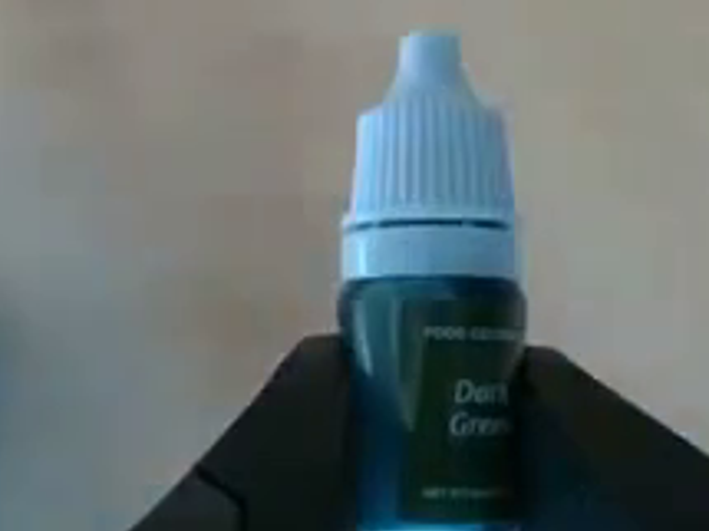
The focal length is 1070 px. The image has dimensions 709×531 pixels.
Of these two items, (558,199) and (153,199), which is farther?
(153,199)

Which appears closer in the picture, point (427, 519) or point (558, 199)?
point (427, 519)

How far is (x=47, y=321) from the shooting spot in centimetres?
25.7

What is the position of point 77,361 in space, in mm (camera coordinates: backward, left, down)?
(-248, 64, 22)

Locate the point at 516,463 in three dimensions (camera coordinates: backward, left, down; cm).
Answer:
(-9.5, -1.4, 1.7)

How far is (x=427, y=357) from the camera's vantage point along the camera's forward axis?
9.5cm

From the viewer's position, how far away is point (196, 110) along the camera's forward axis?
23.7cm

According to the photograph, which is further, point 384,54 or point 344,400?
point 384,54

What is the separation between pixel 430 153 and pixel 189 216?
0.458ft

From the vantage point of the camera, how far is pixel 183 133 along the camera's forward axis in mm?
238

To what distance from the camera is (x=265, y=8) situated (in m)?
0.229

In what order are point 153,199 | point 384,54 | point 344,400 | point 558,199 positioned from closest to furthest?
point 344,400 → point 558,199 → point 384,54 → point 153,199

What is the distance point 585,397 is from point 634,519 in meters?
0.022

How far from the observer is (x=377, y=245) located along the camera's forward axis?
100mm

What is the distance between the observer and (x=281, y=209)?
218 millimetres

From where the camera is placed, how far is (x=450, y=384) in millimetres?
94

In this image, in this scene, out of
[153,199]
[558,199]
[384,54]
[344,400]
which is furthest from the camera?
[153,199]

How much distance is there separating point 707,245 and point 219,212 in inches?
4.12

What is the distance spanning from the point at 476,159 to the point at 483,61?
0.097m

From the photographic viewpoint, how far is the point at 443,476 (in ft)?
0.303

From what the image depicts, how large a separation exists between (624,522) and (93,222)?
19.9cm

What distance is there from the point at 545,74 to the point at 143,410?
11.3cm

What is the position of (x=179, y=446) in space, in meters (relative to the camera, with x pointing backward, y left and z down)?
(-0.225, 0.036, 0.038)
